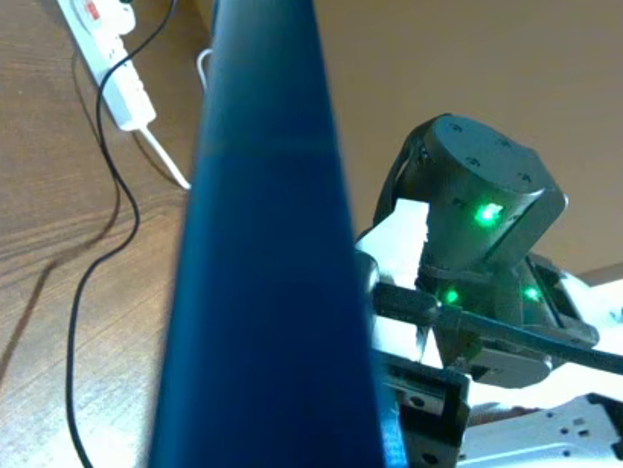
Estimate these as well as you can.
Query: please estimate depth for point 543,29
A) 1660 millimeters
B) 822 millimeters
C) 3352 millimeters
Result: B
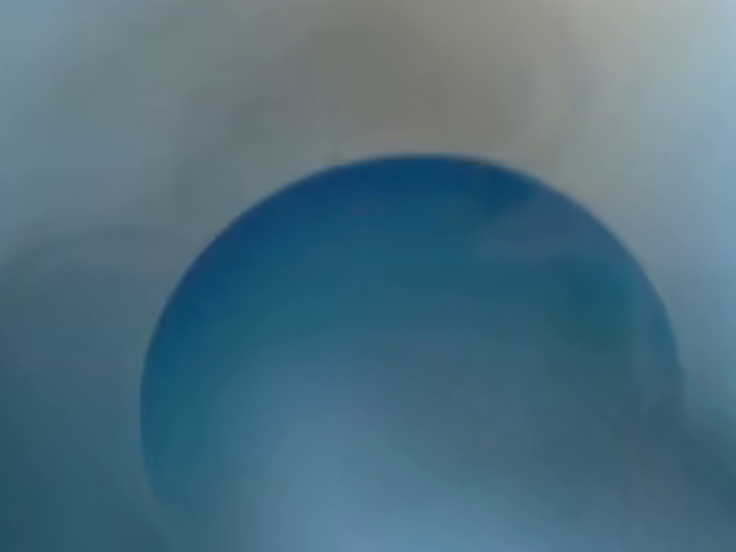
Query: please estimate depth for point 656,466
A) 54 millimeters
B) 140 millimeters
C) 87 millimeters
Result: C
